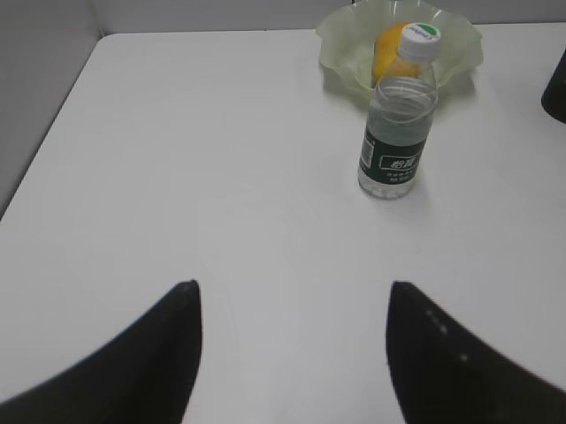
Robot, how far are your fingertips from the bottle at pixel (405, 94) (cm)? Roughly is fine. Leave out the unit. 29
